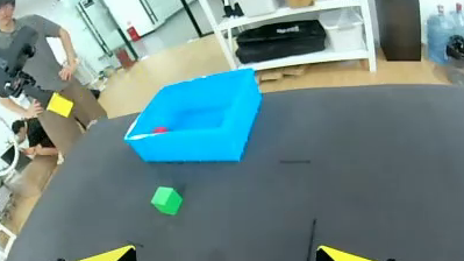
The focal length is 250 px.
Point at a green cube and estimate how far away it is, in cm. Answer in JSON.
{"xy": [168, 199], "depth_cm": 35.2}
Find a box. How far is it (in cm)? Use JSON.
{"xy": [191, 149], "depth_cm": 39.6}
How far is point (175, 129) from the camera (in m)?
0.515
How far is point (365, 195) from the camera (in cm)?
26.9
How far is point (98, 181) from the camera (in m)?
0.517
